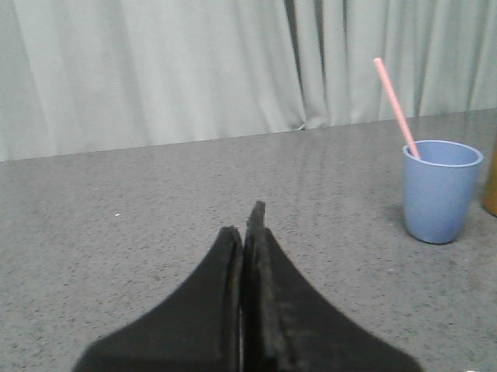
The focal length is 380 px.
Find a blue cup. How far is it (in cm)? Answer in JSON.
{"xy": [440, 180], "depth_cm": 40.1}
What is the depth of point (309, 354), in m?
0.059
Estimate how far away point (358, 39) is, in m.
0.809
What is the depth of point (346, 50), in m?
0.823
